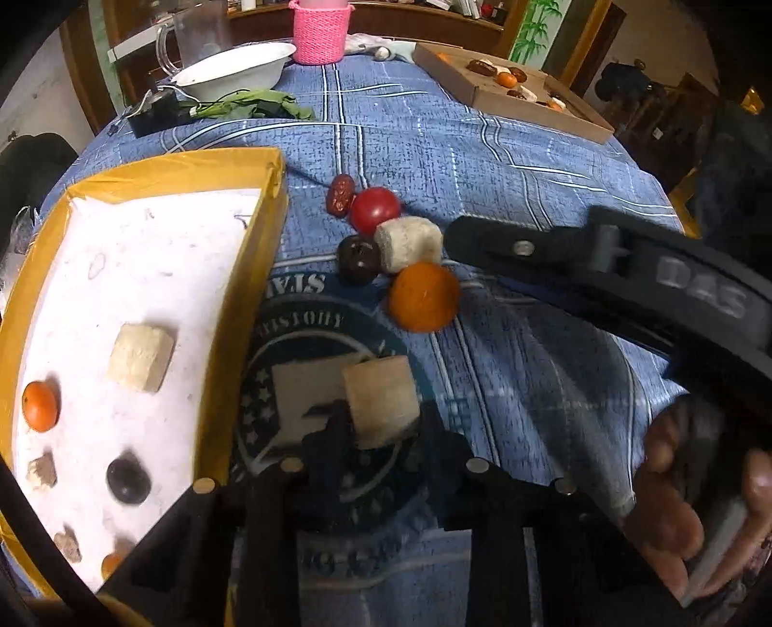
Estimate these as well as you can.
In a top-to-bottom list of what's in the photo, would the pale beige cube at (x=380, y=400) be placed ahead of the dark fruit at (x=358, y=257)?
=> no
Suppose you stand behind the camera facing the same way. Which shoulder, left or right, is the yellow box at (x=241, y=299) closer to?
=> left
